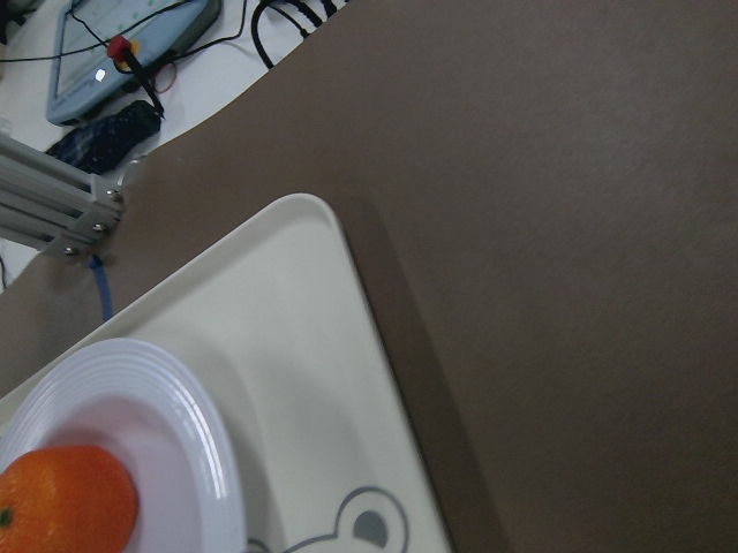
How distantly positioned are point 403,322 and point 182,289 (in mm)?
158

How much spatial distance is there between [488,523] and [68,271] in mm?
361

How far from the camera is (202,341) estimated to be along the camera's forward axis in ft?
1.037

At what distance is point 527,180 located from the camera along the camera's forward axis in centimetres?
23.9

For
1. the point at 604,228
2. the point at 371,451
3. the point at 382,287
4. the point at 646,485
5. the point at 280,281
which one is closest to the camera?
the point at 646,485

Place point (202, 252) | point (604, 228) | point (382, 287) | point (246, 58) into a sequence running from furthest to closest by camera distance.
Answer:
point (246, 58), point (202, 252), point (382, 287), point (604, 228)

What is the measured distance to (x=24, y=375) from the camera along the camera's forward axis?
40.6 cm

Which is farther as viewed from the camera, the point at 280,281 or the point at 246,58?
the point at 246,58

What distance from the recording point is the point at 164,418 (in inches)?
11.89

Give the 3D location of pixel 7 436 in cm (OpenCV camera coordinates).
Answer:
(-24.9, 11.1, 36.4)

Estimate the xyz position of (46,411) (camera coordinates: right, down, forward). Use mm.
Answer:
(-212, 90, 349)

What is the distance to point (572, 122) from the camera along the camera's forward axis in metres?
0.235

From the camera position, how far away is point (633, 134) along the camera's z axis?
0.220m

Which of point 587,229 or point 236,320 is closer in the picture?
point 587,229

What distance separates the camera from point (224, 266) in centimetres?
32.3

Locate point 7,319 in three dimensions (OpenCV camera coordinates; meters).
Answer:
(-0.302, 0.037, 0.442)

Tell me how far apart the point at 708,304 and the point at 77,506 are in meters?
0.306

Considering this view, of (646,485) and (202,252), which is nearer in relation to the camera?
(646,485)

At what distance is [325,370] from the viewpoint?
0.266 meters

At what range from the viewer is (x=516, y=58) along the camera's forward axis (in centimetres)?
26.0

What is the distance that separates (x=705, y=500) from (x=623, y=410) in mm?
37

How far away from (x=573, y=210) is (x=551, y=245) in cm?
1.7

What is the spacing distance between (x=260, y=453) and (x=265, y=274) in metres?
0.097
